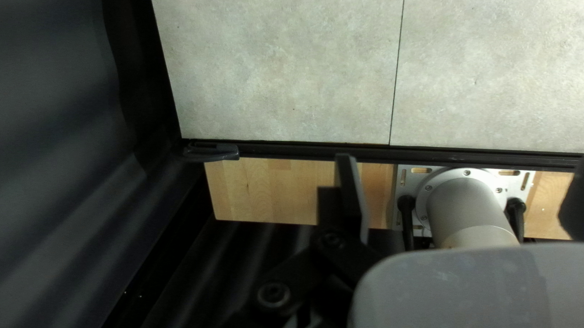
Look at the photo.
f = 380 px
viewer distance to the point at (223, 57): 0.500 metres
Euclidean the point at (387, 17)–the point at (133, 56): 0.451 metres
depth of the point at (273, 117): 0.534 metres
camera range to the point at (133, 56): 0.677 metres
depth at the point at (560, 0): 0.413 metres
